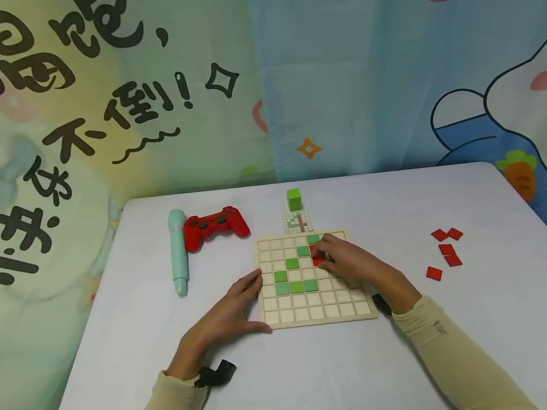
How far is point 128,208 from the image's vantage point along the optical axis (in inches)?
28.98

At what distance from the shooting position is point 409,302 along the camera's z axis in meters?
0.452

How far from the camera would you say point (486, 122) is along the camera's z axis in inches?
26.29

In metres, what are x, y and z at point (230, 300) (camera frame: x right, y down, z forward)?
(-0.081, 0.198, 0.520)

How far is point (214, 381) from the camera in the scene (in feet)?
1.514

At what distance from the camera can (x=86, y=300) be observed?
1.870 feet

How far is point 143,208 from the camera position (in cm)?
72.6

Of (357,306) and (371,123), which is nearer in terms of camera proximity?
(357,306)

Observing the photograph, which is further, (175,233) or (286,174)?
(286,174)

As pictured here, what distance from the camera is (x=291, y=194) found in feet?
2.194

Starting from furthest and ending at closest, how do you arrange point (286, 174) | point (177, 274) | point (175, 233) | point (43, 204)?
point (286, 174), point (175, 233), point (177, 274), point (43, 204)

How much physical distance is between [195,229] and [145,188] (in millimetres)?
244

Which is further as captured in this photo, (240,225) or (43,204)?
(240,225)

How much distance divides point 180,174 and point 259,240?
0.305 meters

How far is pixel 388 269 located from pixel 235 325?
0.286 m

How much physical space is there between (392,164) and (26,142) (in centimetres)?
83.1

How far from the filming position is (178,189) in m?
0.806

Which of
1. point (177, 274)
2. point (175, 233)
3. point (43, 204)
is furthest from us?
point (175, 233)

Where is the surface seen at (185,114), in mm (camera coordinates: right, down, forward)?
(-195, -224, 615)

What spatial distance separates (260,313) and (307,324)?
0.300ft

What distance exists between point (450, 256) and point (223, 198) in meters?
0.530

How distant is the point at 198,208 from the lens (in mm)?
707

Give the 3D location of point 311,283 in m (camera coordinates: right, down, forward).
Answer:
(0.076, 0.179, 0.584)
